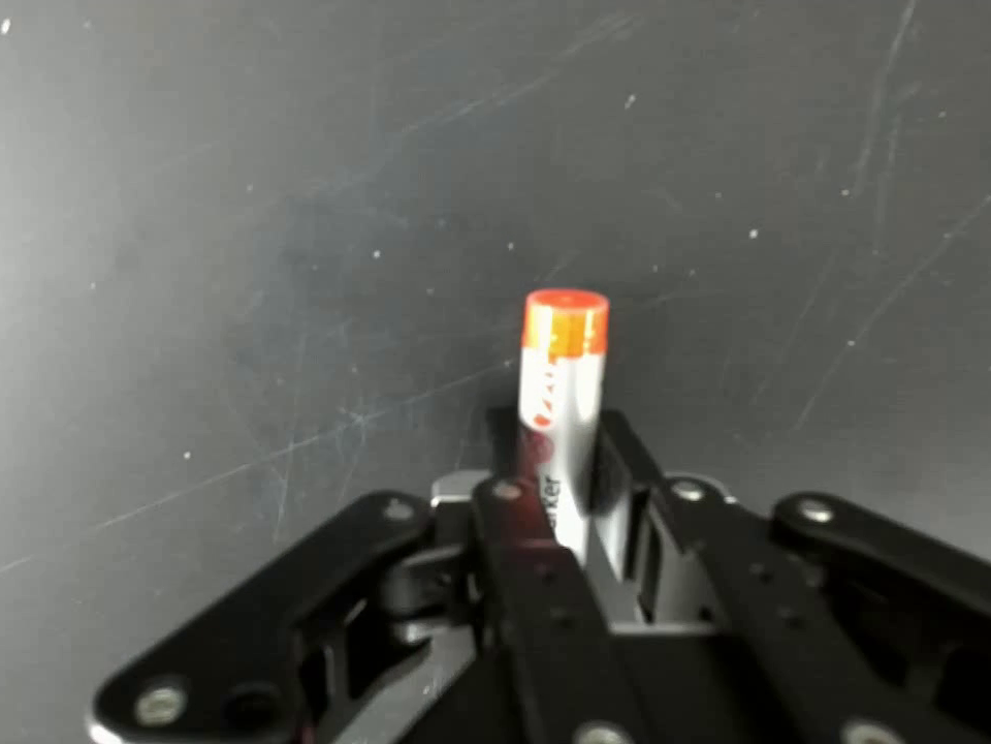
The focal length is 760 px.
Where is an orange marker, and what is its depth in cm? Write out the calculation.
Location: (567, 313)
Endpoints: (521, 420), (596, 427)
Size in pixels = √((596 − 521)² + (427 − 420)²) = 75 px
Real size ≈ 1.6 cm
Depth = focal length × real size ÷ size in pixels = 760 × 1.6 ÷ 75 = 16.2 cm
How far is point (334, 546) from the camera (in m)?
0.111
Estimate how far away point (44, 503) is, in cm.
18.2
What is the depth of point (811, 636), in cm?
8.6
